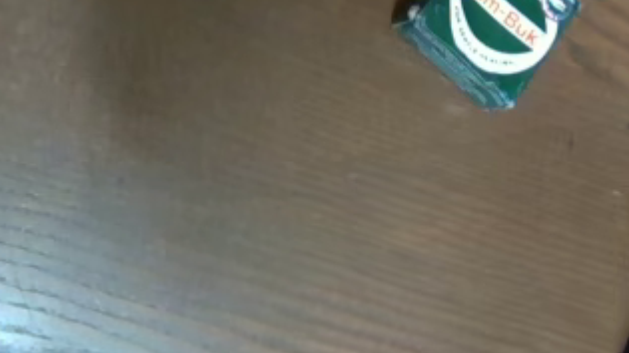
The spot at pixel (56, 140) is how far from the camera?
[1] 0.256 m [2] 0.167 m
[1]
How far is the spot at pixel (418, 138) from me, looking through this camera?
[1] 0.303 m [2] 0.979 m [3] 0.544 m
[1]
distance from camera to the spot at pixel (52, 62)?
[1] 0.092 m [2] 0.421 m [3] 0.253 m [4] 0.152 m
[3]
What is the distance between the spot at pixel (56, 140) and the spot at pixel (458, 12), measured point to point?
[1] 0.040 m [2] 0.084 m [3] 0.176 m
[3]
please estimate depth for the spot at pixel (458, 12)
[1] 0.511 m [2] 0.279 m
[2]
How distant is the spot at pixel (560, 200) from the spot at pixel (44, 96)?
[1] 0.126 m [2] 0.246 m [3] 0.065 m
[2]
